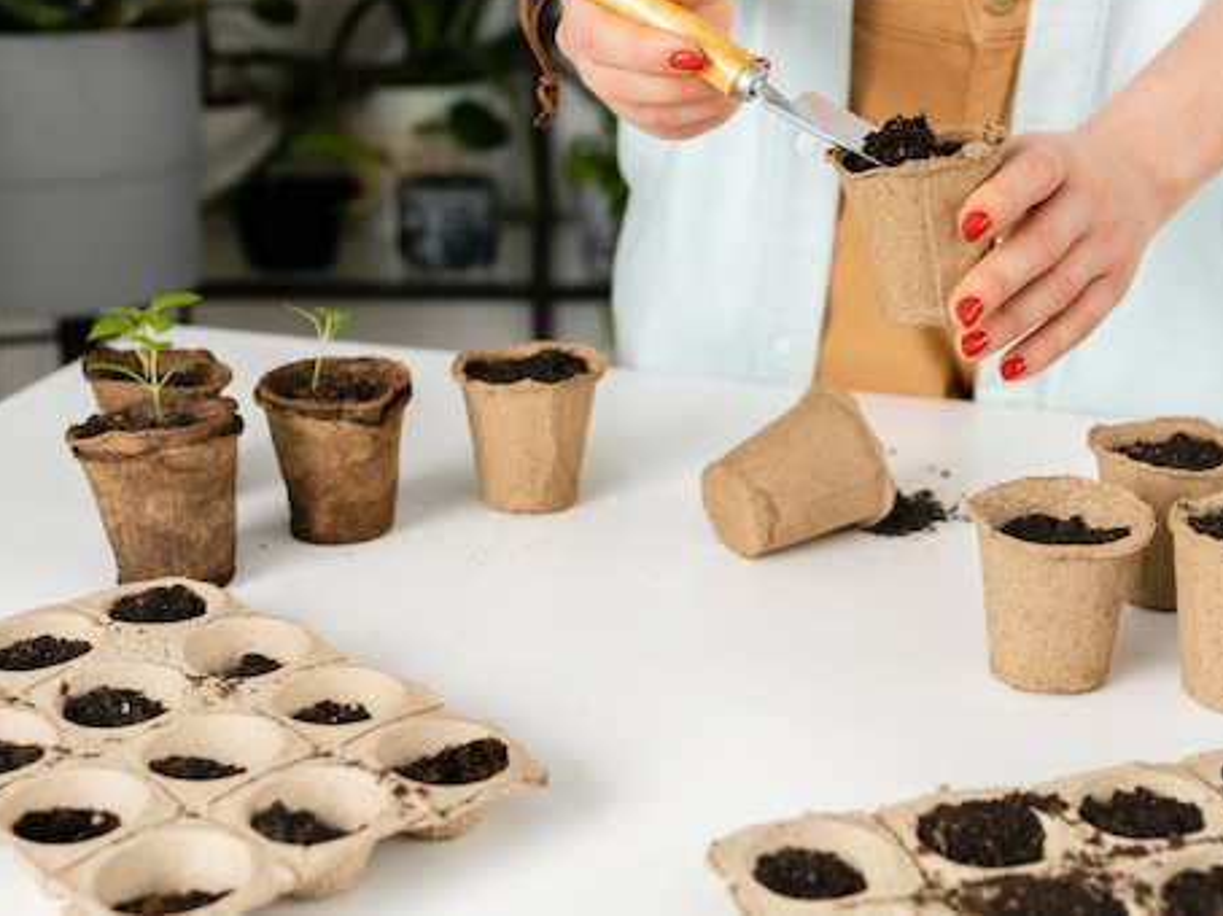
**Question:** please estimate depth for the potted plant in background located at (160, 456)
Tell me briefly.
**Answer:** Close to 1.172 meters.

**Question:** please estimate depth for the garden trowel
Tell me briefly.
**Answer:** Close to 1.206 meters.

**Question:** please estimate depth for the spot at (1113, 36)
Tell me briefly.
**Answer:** Close to 1.436 meters.

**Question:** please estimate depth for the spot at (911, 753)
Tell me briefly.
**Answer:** Close to 1.086 meters.

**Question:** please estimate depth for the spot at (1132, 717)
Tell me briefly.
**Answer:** Close to 1.121 meters.

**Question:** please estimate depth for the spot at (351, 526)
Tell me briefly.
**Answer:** Close to 1.242 meters.

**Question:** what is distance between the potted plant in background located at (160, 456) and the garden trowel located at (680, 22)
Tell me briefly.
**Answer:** 0.285 meters or so.

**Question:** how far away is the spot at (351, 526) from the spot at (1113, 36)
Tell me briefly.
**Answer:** 0.471 meters

